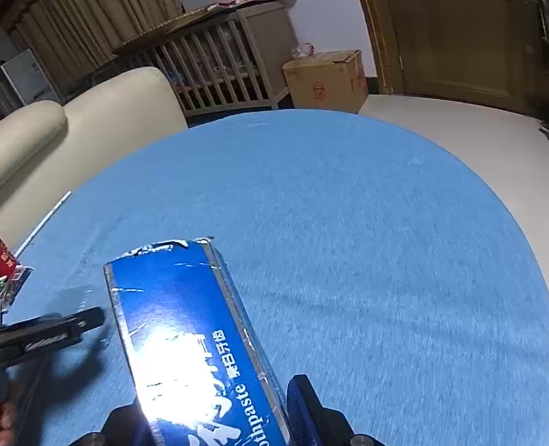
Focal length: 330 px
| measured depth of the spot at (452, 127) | 170.9 centimetres |
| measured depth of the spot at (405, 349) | 20.6 centimetres |
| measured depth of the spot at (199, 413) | 8.2 centimetres |
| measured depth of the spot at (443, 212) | 30.5 centimetres |
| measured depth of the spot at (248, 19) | 167.7 centimetres |
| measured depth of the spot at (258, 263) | 30.8 centimetres |
